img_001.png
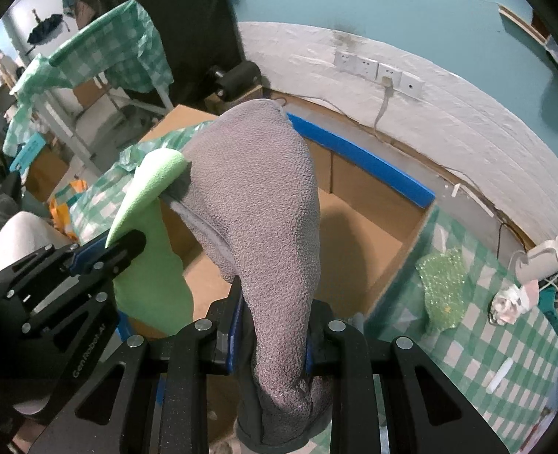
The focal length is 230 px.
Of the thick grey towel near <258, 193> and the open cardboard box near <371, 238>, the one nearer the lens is the thick grey towel.
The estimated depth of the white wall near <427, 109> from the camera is 58.2 cm.
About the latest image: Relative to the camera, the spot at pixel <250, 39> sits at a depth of 77.5 cm.
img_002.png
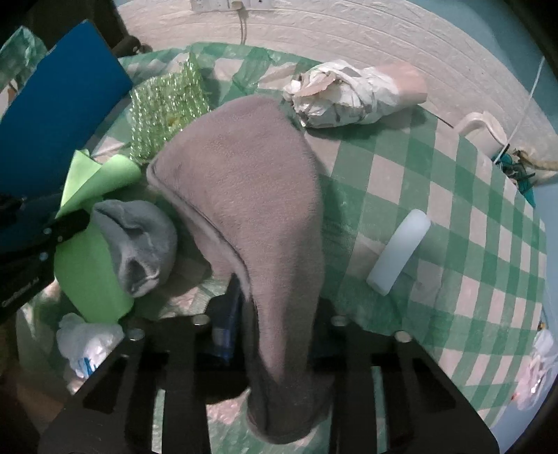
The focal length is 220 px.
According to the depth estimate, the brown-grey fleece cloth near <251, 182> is 11.0 cm from the camera.
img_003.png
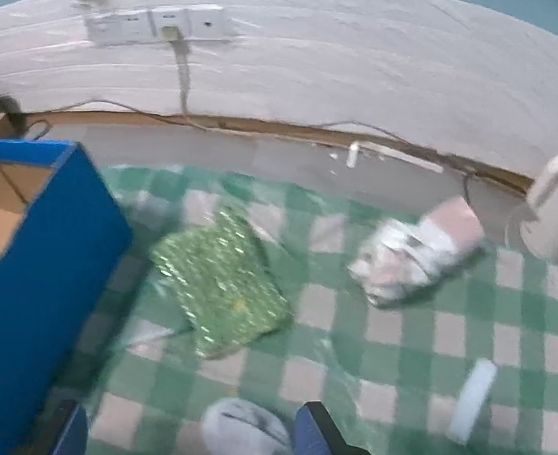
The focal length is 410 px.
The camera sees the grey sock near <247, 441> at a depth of 21.1 cm.
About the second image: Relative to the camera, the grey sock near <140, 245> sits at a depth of 9.8 cm.
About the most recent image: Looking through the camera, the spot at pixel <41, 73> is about 93.1 cm away.
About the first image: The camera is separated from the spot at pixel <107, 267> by 10.2 cm.
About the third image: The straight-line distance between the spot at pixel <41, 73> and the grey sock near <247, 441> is 109.9 cm.
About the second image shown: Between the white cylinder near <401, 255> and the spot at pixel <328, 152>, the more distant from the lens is the spot at pixel <328, 152>.
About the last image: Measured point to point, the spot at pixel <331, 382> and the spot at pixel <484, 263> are 17.7 cm apart.
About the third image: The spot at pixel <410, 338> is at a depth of 30.7 cm.
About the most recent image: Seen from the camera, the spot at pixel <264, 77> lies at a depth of 87.7 cm.
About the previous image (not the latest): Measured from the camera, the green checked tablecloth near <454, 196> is 14.2 cm away.
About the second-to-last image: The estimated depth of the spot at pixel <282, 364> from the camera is 7.7 cm.
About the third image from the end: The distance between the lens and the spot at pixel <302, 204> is 10.3 cm.
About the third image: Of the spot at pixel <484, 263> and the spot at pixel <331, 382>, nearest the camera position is the spot at pixel <331, 382>.
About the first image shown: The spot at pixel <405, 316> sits 22.4 cm from the camera.
